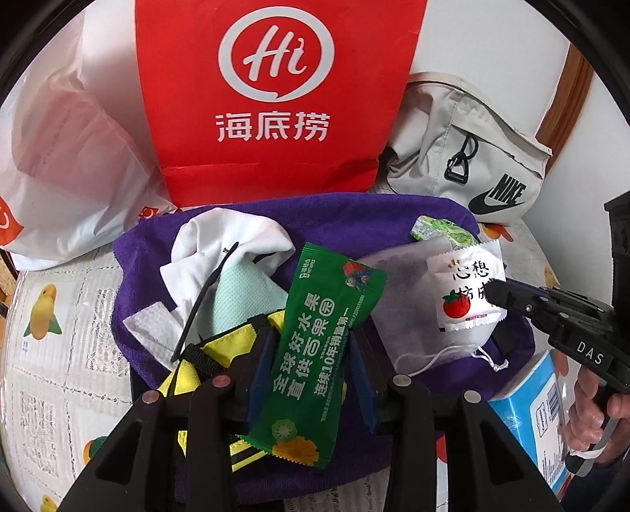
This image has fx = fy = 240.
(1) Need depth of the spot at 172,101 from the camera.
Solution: 13.4 cm.
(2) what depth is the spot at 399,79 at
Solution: 14.6 cm.
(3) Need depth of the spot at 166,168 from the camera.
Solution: 18.9 cm.
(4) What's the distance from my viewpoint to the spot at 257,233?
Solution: 13.8 cm.
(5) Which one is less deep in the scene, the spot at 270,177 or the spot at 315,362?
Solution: The spot at 315,362.
